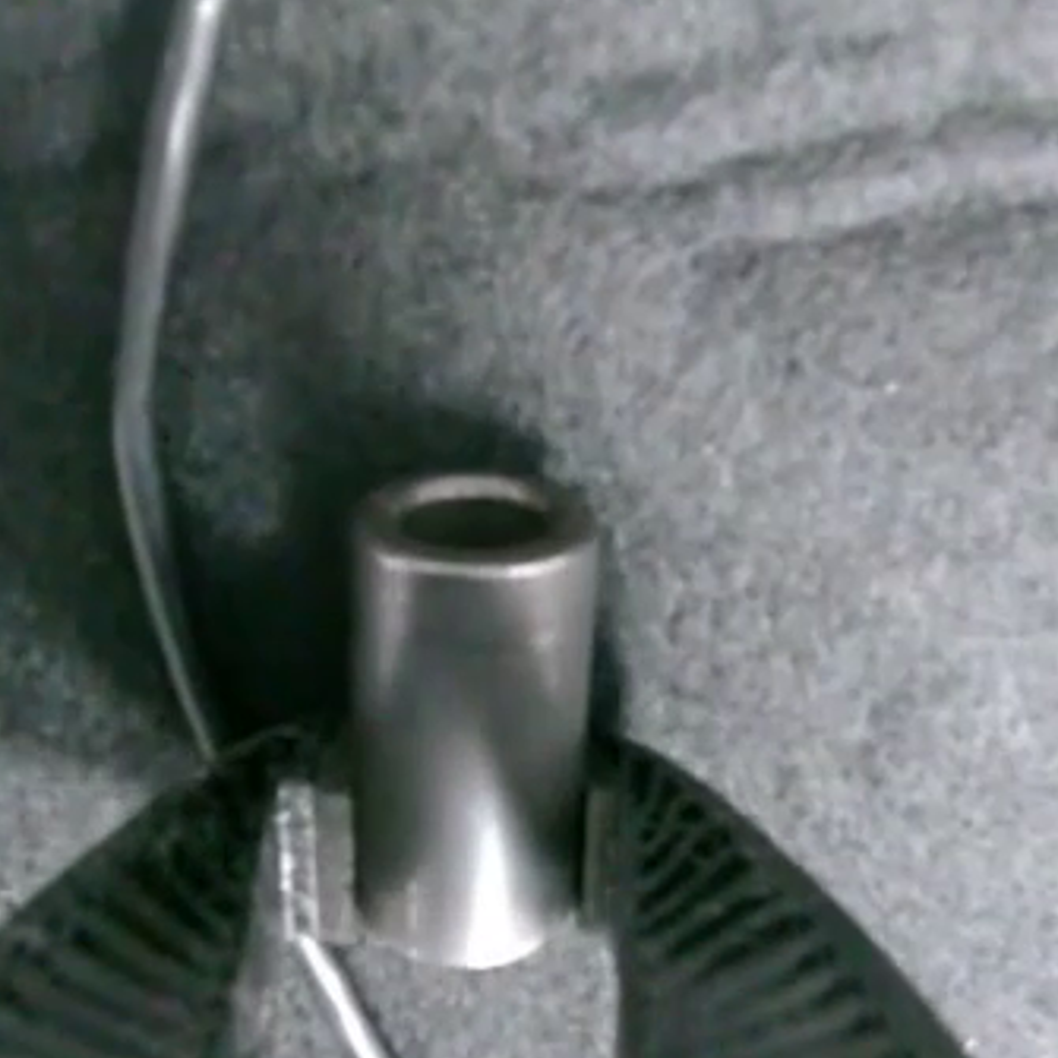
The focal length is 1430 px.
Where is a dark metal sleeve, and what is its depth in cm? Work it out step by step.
Position in the image: (468, 696)
Edges: (472, 968), (477, 472)
Size in pixels = √((477 - 472)² + (968 - 472)²) = 496 px
Physical size ≈ 4.4 cm
Depth = focal length × physical size / size in pixels = 1430 × 4.4 / 496 = 12.7 cm
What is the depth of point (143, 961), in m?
0.097
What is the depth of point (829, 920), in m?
0.103
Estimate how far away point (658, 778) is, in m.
0.124
